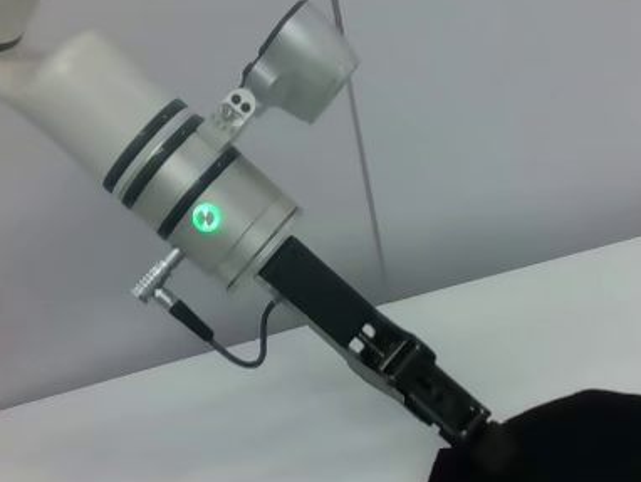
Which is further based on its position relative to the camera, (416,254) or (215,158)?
(416,254)

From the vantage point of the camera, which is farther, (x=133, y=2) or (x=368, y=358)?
(x=133, y=2)

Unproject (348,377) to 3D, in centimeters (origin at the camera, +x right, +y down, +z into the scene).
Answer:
(1.8, 8.9, 66.1)

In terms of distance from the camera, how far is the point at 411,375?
1.569 ft

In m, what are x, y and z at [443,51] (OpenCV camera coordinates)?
(0.092, -0.141, 0.762)

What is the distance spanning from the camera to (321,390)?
65.4 cm

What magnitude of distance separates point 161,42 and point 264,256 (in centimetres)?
30.9

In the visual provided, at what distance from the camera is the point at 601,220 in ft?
2.744

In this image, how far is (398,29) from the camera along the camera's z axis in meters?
0.750

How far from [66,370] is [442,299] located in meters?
0.292

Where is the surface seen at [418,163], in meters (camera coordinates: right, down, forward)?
(0.077, -0.060, 0.793)

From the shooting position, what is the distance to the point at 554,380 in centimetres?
60.8

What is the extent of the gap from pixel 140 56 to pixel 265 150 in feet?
0.379

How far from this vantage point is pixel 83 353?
2.558 ft

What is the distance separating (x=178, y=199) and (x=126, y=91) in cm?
5.5

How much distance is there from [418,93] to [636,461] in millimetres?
352

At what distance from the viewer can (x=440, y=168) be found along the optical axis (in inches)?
31.41

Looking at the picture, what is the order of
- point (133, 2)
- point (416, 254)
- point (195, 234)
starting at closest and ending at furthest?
point (195, 234), point (133, 2), point (416, 254)

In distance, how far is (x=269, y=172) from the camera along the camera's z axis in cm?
77.6

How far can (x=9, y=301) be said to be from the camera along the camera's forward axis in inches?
29.69

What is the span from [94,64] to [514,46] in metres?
0.399

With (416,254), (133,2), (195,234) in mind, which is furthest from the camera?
(416,254)
